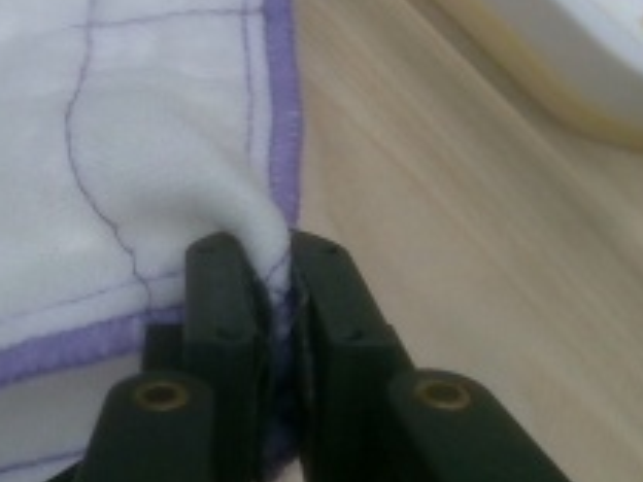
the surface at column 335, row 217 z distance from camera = 15.5 centimetres
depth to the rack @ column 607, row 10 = 15.5 centimetres
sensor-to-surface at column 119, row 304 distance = 11.2 centimetres
